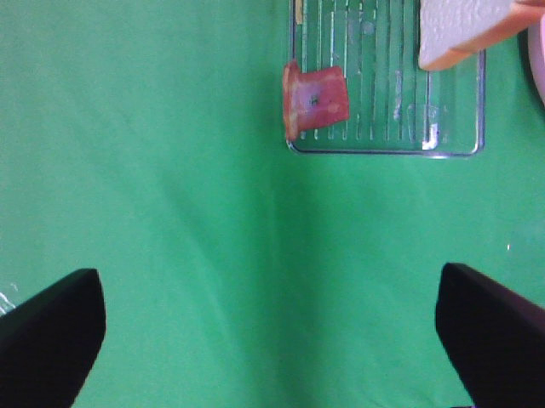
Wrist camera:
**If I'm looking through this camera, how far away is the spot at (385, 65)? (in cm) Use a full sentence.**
The distance from the camera to the spot at (385, 65) is 33 cm.

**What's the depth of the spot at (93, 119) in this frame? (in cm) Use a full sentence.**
The z-distance from the camera to the spot at (93, 119) is 31 cm.

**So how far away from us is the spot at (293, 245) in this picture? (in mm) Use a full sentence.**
The spot at (293, 245) appears at a camera distance of 325 mm.

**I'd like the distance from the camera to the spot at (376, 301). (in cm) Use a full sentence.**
The camera is separated from the spot at (376, 301) by 33 cm.

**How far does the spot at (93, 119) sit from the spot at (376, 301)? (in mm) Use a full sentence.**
In the real scene, the spot at (376, 301) and the spot at (93, 119) are separated by 256 mm, point to point.

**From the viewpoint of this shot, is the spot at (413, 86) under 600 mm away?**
Yes.

